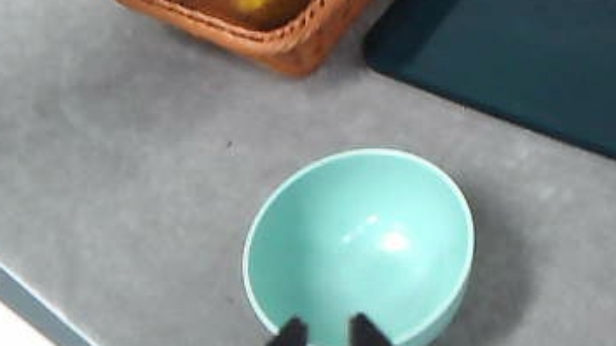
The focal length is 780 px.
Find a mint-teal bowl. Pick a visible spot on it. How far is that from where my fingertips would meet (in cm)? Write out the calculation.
Where the fingertips would meet: pixel (331, 342), depth ≈ 12.3 cm
Mint-teal bowl: pixel (367, 233), depth ≈ 45.2 cm
Forward = object depth − fingertip depth = 45.2 − 12.3 = 32.9 cm
Right of the fingertips ≈ 2.4 cm
Down from the fingertips ≈ 1.7 cm
Total distance = √(forward² + right² + down²) = √(32.9² + 2.4² + 1.7²) = 33.0 cm
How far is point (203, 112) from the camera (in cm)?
56.8
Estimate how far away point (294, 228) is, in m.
0.45
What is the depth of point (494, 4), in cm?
55.0
